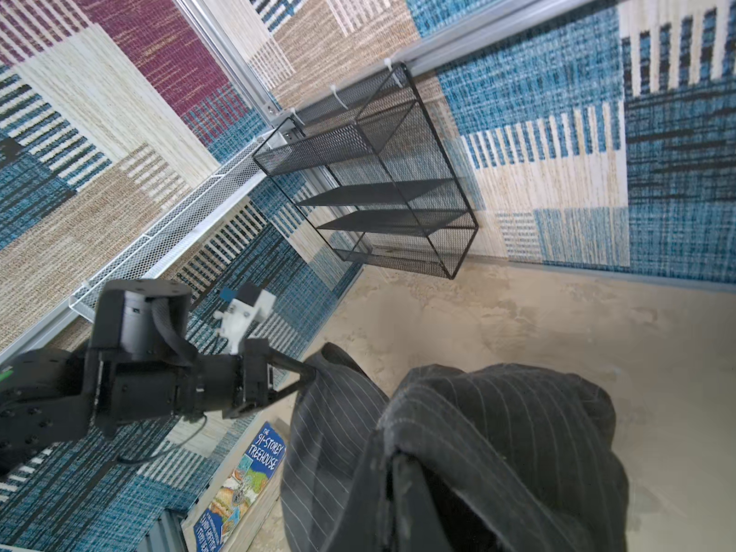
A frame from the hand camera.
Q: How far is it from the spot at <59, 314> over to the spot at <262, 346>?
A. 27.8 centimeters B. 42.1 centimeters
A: B.
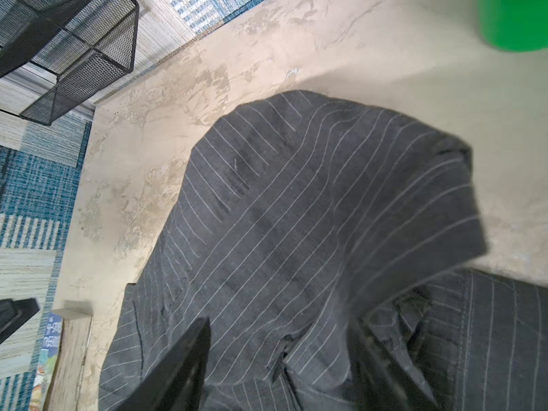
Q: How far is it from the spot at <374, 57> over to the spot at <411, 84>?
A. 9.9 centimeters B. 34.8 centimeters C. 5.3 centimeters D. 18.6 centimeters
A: C.
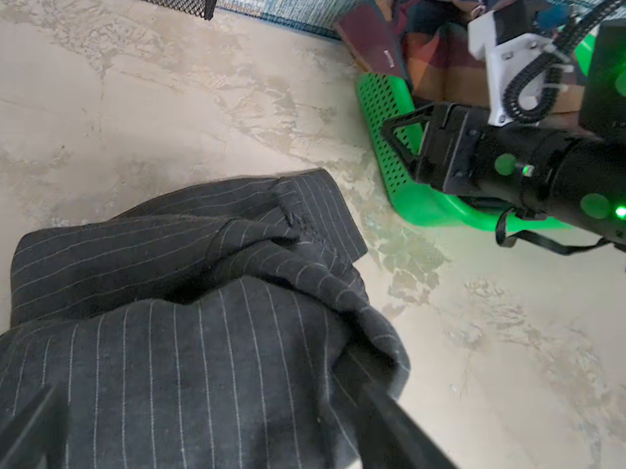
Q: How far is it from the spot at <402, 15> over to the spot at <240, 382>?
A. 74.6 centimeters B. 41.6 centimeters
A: B.
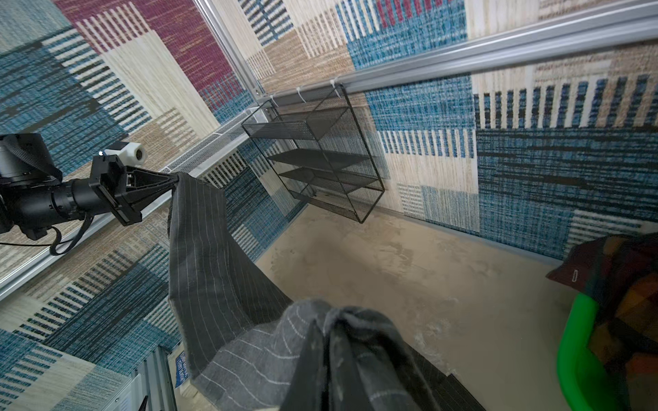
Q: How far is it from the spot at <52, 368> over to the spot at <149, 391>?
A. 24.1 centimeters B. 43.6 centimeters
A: A.
